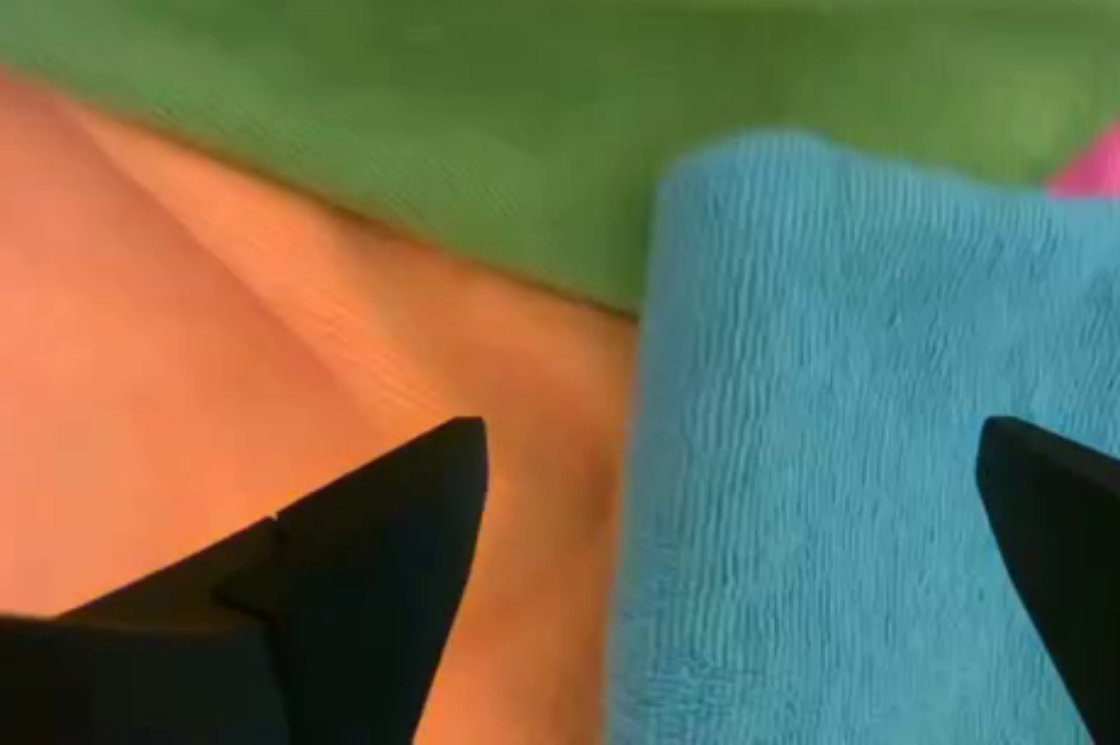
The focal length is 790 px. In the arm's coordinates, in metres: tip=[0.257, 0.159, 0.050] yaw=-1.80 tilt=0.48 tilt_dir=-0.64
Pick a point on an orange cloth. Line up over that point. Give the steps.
Orange cloth: pixel (181, 342)
Going straight down, the gripper lands at: (683, 426)
Error right in the image ≈ -0.092 m
Error up in the image ≈ 0.016 m
Image right, in the arm's axes = (cos(yaw), sin(yaw)) = (cos(-1.80), sin(-1.80)) = (-0.227, -0.974)
Image up, in the arm's axes = (-sin(yaw), cos(yaw)) = (0.974, -0.227)
Move = error right * image right + error up * image up = -0.092 * (-0.227, -0.974) + 0.016 * (0.974, -0.227) = (0.036, 0.086) m
Target = tip + move = (0.257, 0.159) + (0.036, 0.086) = (0.293, 0.245) m
Length of the move = sqrt(0.036^2 + 0.086^2) = 0.093 m
Lined up already (within 0.02 m)? 0.093 >= 0.02, so no
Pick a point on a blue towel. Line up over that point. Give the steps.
Blue towel: pixel (889, 303)
Going straight down, the gripper lands at: (683, 426)
Error right in the image ≈ 0.044 m
Error up in the image ≈ 0.025 m
Image right, in the arm's axes = (cos(yaw), sin(yaw)) = (cos(-1.80), sin(-1.80)) = (-0.227, -0.974)
Image up, in the arm's axes = (-sin(yaw), cos(yaw)) = (0.974, -0.227)
Move = error right * image right + error up * image up = 0.044 * (-0.227, -0.974) + 0.025 * (0.974, -0.227) = (0.014, -0.049) m
Target = tip + move = (0.257, 0.159) + (0.014, -0.049) = (0.271, 0.110) m
Length of the move = sqrt(0.014^2 + (-0.049)^2) = 0.051 m
Lined up already (within 0.02 m)? 0.051 >= 0.02, so no
